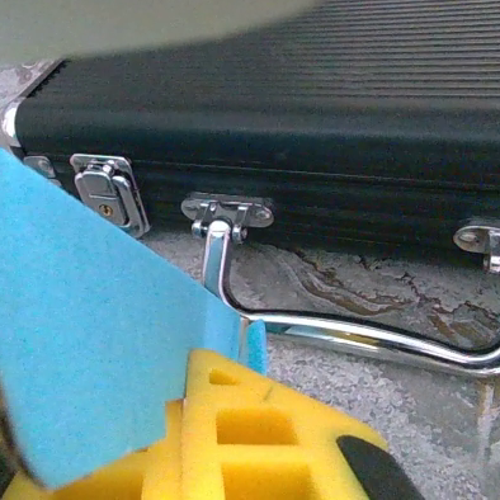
Does moving the metal latch seen at (105,182) rightward, as the camera sees it, eat into the gap between it and the metal handle seen at (331,331)?

yes

Which direction, left or right, should a viewer glance to move from the metal latch seen at (105,182) over to the metal handle seen at (331,331) in this picture?

right

